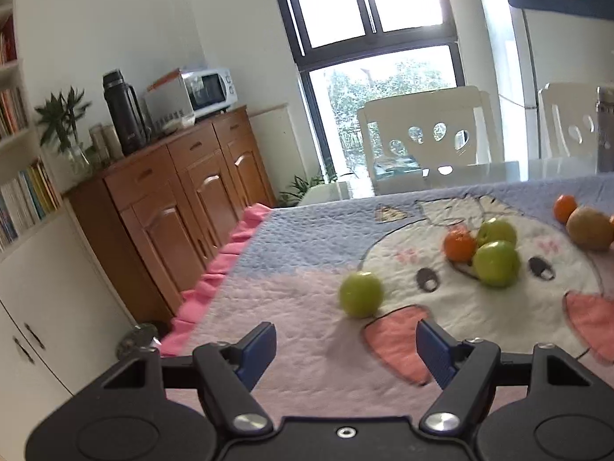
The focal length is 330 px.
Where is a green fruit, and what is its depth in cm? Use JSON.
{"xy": [362, 290], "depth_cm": 32.5}
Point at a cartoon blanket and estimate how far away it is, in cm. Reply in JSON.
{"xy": [335, 366], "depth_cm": 28.5}
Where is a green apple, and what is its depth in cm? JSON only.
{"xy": [495, 262], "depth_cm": 31.1}
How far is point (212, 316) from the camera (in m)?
0.372
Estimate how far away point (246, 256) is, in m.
0.477
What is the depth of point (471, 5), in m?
1.439
